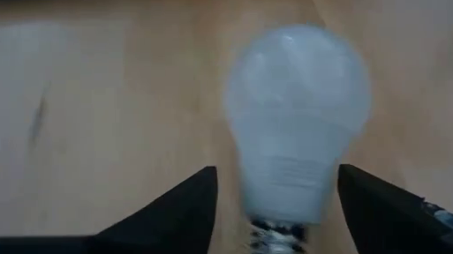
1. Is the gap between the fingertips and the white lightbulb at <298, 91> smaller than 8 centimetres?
Yes
